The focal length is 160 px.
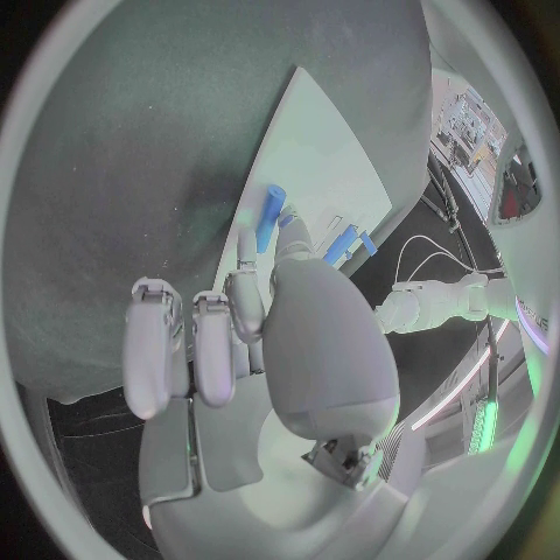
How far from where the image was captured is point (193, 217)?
100 millimetres

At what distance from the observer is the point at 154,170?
0.062 meters

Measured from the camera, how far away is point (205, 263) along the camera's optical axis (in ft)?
0.462

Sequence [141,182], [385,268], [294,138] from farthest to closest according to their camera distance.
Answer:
[385,268], [294,138], [141,182]

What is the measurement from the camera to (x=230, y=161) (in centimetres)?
8.6

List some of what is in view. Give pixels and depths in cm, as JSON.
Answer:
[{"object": "blue bar", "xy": [270, 216], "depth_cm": 11.3}]

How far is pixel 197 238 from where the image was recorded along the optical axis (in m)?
0.115

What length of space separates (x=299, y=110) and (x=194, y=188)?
7.6cm

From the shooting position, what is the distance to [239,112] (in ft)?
0.216

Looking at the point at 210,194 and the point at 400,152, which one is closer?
the point at 210,194

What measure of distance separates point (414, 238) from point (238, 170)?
2.713 feet

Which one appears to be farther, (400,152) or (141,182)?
(400,152)

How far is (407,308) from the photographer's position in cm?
31.9

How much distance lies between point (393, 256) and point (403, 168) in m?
0.550

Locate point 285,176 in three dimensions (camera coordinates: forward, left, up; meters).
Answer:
(0.112, -0.009, 0.063)

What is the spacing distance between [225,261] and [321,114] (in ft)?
0.426

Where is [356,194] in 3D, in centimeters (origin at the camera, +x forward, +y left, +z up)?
(18.4, -11.1, 9.2)

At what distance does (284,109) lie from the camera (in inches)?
2.85
